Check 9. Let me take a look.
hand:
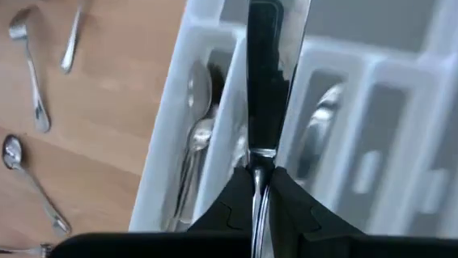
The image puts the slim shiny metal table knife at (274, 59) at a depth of 0.094 m.
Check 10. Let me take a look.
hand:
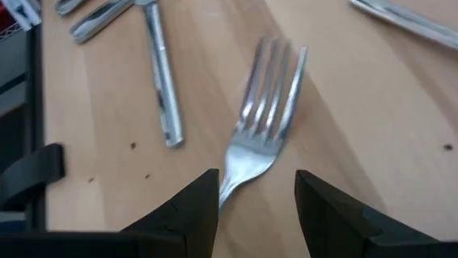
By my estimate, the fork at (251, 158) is 0.135 m from the camera.
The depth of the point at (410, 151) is 0.112 m.
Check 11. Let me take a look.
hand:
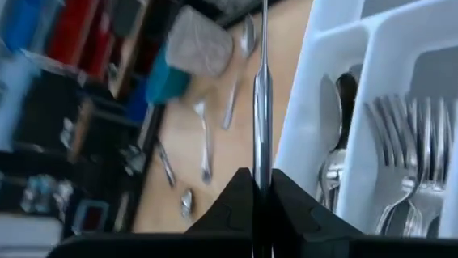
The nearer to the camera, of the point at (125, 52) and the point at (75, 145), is the point at (75, 145).
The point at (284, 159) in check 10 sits 0.131 m from the camera.
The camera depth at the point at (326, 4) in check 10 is 0.152 m.
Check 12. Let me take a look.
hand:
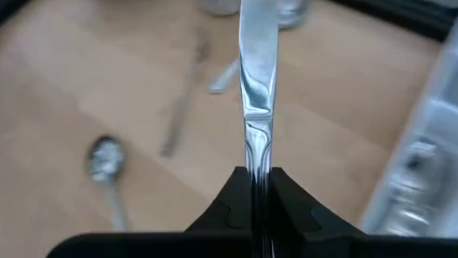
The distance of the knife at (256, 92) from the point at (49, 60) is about 0.382 m.
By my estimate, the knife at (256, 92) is 0.109 m from the camera.
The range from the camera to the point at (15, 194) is 0.297 m.
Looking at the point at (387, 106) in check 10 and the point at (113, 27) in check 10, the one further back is the point at (113, 27) in check 10.
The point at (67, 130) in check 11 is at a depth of 2.605 m.
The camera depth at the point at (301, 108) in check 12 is 0.296 m.
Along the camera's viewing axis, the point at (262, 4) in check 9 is 0.091 m out.
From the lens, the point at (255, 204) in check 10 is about 0.128 m away.
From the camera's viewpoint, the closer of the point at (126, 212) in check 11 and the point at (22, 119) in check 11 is the point at (126, 212) in check 11.
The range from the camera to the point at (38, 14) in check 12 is 0.415 m.
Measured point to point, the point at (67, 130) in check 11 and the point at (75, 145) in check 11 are 0.212 m apart.
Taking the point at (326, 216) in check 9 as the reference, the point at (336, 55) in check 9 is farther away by 0.171 m.
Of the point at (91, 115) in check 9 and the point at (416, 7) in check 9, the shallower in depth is the point at (416, 7) in check 9.
